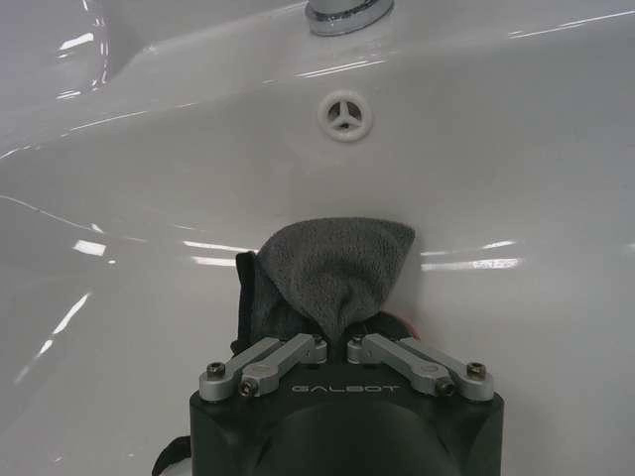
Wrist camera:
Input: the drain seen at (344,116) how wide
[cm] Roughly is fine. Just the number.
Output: 3
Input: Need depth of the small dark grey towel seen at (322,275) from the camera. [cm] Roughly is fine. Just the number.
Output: 17
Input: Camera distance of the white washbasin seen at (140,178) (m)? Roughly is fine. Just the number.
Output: 0.25
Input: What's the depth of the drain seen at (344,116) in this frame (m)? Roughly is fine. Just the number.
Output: 0.20
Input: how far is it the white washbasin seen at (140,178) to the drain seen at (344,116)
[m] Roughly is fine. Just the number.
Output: 0.14
